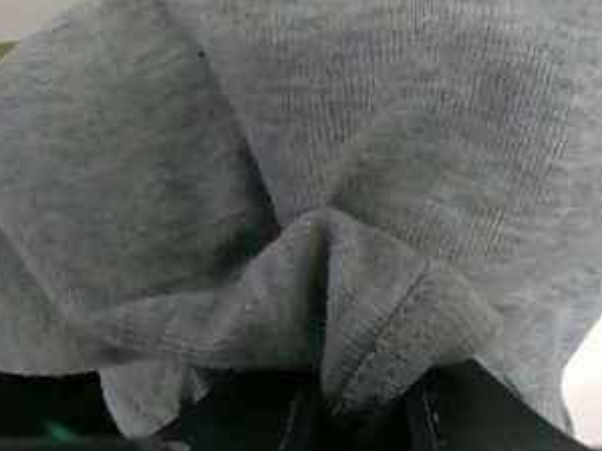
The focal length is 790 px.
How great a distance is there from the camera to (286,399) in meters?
0.09

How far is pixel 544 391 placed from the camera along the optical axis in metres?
0.13

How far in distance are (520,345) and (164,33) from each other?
0.08 meters

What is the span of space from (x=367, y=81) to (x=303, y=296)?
0.04 metres

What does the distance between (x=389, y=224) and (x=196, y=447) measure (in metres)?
0.05

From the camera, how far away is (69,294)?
4.87 inches

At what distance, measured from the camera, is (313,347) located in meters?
0.10

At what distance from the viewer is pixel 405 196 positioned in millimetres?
118

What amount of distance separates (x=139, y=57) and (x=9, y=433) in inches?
12.23

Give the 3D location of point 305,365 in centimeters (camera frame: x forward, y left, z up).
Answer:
(10.1, -0.1, -1.8)

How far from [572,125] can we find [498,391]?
4.7 cm

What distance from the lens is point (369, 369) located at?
101mm

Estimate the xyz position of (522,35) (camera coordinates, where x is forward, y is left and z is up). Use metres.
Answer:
(0.117, -0.034, 0.029)

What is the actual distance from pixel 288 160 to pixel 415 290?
3.1 cm

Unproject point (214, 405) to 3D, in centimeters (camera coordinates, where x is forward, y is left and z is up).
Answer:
(8.8, 0.9, -2.0)

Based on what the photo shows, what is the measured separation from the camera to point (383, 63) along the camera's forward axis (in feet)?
0.39

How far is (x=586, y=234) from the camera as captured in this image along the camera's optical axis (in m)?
0.12

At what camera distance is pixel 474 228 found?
11.7 cm
